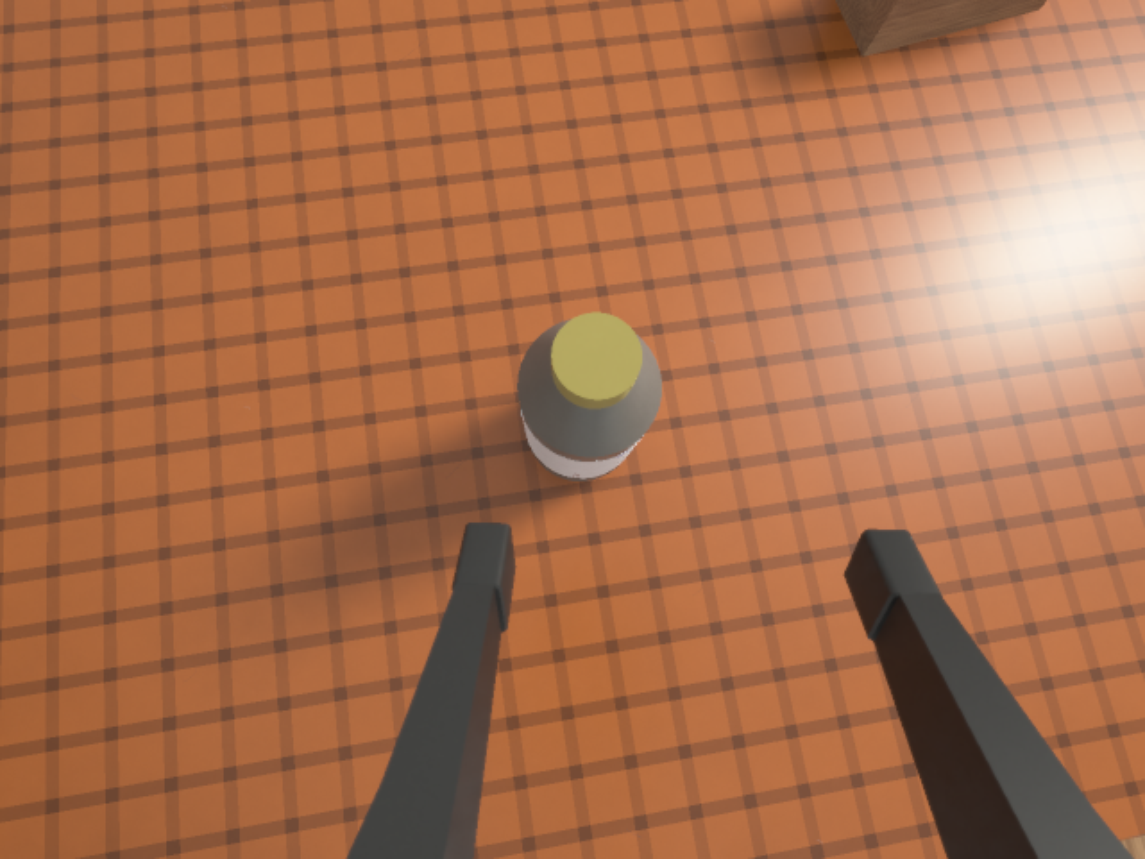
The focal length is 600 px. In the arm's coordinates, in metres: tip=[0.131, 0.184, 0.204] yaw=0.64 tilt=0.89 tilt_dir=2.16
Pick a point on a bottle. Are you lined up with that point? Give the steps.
Bottle: pixel (587, 394)
Where the gripper would land if lowered vertically: (608, 549)
Offset right in the image ≈ -0.019 m
Offset up in the image ≈ 0.049 m
Image right, in the arm's axes = (cos(yaw), sin(yaw)) = (cos(0.64), sin(0.64)) = (0.802, 0.597)
Image up, in the arm's axes = (-sin(yaw), cos(yaw)) = (-0.597, 0.802)
Move = offset right · image right + offset up · image up = -0.019 · (0.802, 0.597) + 0.049 · (-0.597, 0.802) = (-0.044, 0.028) m
Goal = tip + move = (0.131, 0.184) + (-0.044, 0.028) = (0.087, 0.212) m
Length of the move = √((-0.044)² + 0.028²) = 0.052 m
Lined up (within 0.02 m)? 0.052 ≥ 0.02, so no
